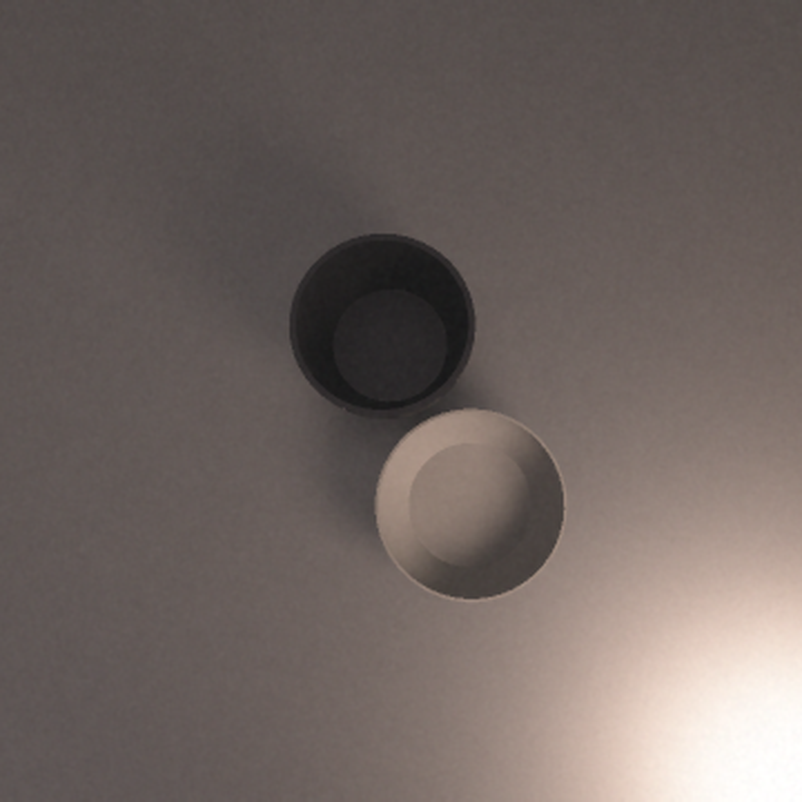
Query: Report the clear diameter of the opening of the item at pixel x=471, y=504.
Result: 4 inches
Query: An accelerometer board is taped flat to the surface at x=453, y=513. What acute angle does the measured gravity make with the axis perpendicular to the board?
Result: 0 degrees
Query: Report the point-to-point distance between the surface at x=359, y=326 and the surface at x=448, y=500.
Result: 5 inches
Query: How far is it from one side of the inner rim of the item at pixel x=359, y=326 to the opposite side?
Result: 4 inches
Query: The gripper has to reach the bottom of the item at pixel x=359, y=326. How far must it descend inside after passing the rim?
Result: 3 inches
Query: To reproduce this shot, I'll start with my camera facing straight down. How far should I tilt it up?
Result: 8 degrees
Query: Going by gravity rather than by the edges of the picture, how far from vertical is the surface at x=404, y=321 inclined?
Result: 90 degrees
